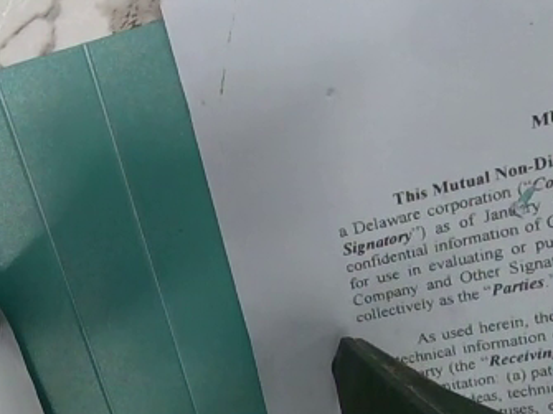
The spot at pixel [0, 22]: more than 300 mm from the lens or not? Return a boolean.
False
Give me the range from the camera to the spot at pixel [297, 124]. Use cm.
13.9 cm
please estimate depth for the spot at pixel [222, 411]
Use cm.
15.6 cm
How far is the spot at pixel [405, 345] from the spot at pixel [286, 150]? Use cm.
5.3 cm
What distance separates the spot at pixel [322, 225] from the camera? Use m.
0.144 m
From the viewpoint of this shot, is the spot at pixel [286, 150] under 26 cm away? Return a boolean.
True
